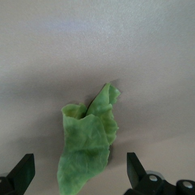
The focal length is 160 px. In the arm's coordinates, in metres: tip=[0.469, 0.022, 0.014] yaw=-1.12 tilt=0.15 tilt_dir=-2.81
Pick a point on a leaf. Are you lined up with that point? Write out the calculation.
Leaf: pixel (87, 146)
Going straight down, the gripper lands at: (81, 152)
Offset right in the image ≈ 0.006 m
Offset up in the image ≈ 0.008 m
Image right, in the arm's axes = (cos(yaw), sin(yaw)) = (cos(-1.12), sin(-1.12)) = (0.436, -0.900)
Image up, in the arm's axes = (-sin(yaw), cos(yaw)) = (0.900, 0.436)
Move = offset right × image right + offset up × image up = 0.006 × (0.436, -0.900) + 0.008 × (0.900, 0.436) = (0.010, -0.002) m
New position = tip + move = (0.469, 0.022) + (0.010, -0.002) = (0.479, 0.020) m
Length of the move = √(0.010² + (-0.002)²) = 0.010 m
Lined up (within 0.02 m)? 0.010 < 0.02, so yes
